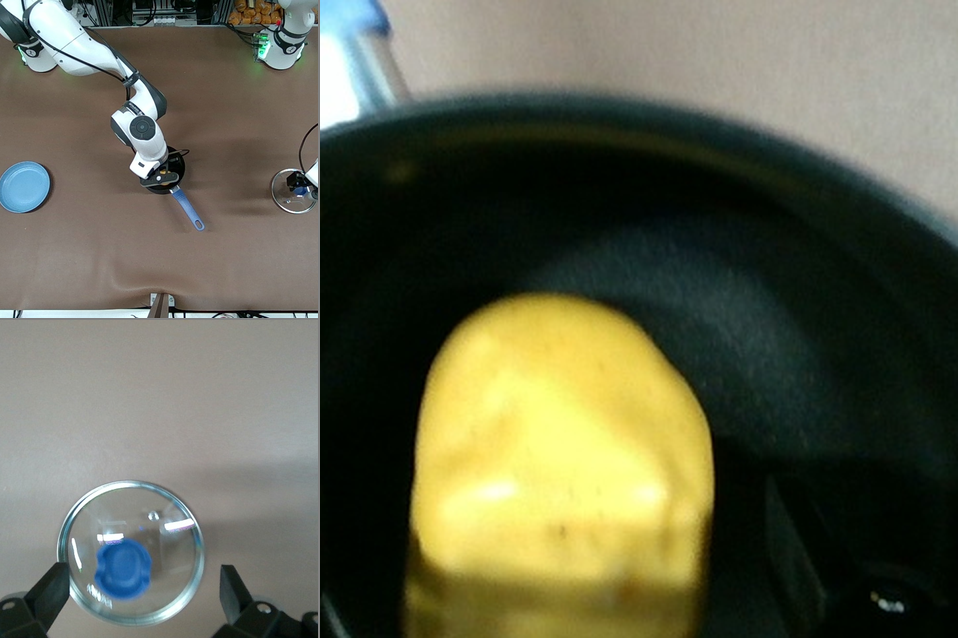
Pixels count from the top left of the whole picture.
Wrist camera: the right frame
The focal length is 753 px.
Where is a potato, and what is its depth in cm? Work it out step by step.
Pixel: (557, 470)
Edge pixels: (412, 487), (714, 487)
Size in pixels = 714 - 412 = 302 px
Actual size ≈ 5.2 cm
Distance from the camera = focal length · actual size / size in pixels = 753 · 5.2 / 302 = 13.0 cm
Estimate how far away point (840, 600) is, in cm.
10.8
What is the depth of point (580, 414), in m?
0.13
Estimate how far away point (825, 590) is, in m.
0.11
